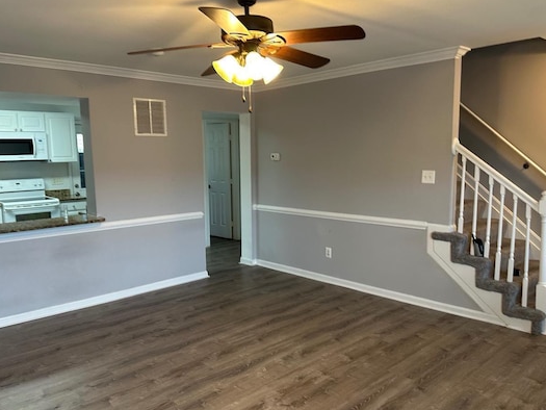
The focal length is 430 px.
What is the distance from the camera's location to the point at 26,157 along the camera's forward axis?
5809 mm

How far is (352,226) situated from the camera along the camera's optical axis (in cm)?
476

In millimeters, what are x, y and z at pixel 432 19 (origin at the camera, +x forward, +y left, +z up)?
(2907, -1055, 1231)

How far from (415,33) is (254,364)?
2716 millimetres

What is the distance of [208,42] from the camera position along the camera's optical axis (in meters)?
3.40

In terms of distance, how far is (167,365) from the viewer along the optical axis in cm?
309

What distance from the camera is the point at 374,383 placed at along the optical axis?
285cm

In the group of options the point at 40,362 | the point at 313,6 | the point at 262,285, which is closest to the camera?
the point at 313,6

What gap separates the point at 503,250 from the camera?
4179 millimetres

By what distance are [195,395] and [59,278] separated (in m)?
2.15

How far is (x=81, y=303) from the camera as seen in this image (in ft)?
13.9

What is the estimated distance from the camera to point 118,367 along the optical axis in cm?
306

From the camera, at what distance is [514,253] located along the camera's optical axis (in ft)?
13.3

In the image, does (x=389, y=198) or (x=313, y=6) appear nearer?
(x=313, y=6)

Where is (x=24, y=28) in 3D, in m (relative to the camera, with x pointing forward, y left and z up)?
(2.91, 1.69, 1.20)

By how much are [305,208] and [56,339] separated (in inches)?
116

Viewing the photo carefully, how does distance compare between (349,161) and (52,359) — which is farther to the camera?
(349,161)

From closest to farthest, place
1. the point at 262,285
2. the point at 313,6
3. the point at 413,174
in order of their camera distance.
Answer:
the point at 313,6 < the point at 413,174 < the point at 262,285

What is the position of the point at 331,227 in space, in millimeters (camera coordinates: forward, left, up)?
(4963, -667, -258)

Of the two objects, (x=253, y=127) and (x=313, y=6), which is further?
(x=253, y=127)

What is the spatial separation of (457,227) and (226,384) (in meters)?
2.61

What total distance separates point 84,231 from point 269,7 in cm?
286

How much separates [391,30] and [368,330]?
94.4 inches
